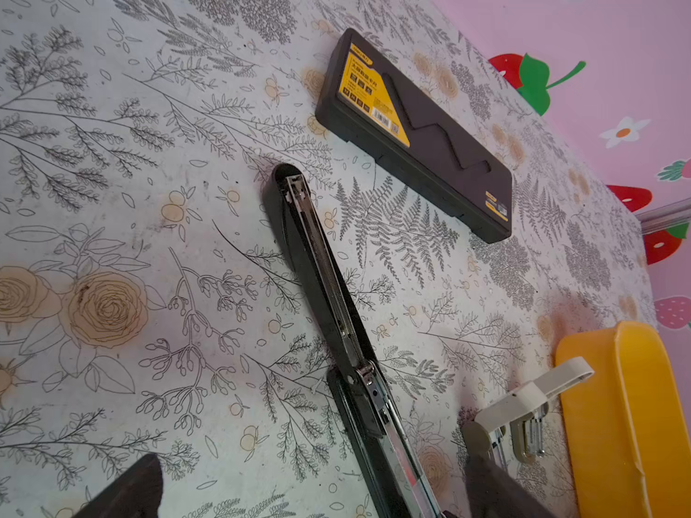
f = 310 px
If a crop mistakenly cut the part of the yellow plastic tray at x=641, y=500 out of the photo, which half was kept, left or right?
left
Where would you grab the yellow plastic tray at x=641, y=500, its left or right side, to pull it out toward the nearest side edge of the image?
right
